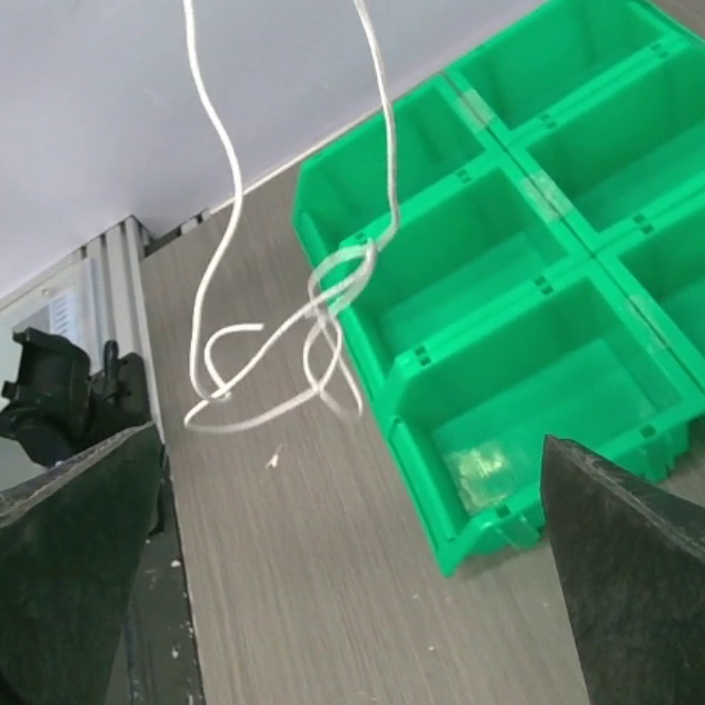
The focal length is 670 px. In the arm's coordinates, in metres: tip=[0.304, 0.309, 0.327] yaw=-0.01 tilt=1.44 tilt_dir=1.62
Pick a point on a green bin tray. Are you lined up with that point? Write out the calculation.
Green bin tray: at (562, 370)
Spot straight below the gripper: (563, 653)
Offset right in the image: about 0.028 m
Offset up in the image: about 0.184 m
Image right, in the arm's axes = (cos(yaw), sin(yaw)) = (cos(-0.01), sin(-0.01)) = (1.000, -0.010)
Image up, in the arm's axes = (-sin(yaw), cos(yaw)) = (0.010, 1.000)
Move = offset right * image right + offset up * image up = 0.028 * (1.000, -0.010) + 0.184 * (0.010, 1.000) = (0.030, 0.184) m
Target = tip + move = (0.304, 0.309) + (0.030, 0.184) = (0.334, 0.493) m
Length of the move = sqrt(0.030^2 + 0.184^2) = 0.186 m
Lined up (within 0.02 m)? 0.186 >= 0.02, so no
